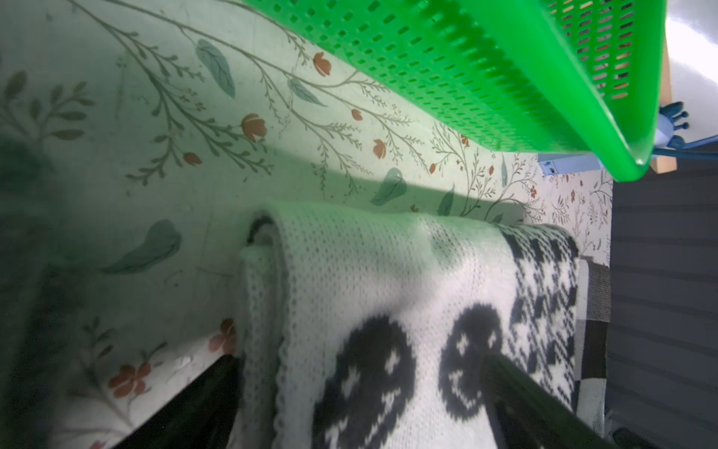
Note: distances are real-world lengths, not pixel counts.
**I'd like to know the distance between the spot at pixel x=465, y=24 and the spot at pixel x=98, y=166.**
13.9 cm.

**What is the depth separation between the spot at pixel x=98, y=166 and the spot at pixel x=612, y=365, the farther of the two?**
40.8 cm.

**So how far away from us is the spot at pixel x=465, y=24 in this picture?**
8.7 cm.

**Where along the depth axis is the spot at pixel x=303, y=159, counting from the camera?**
13.4 cm.

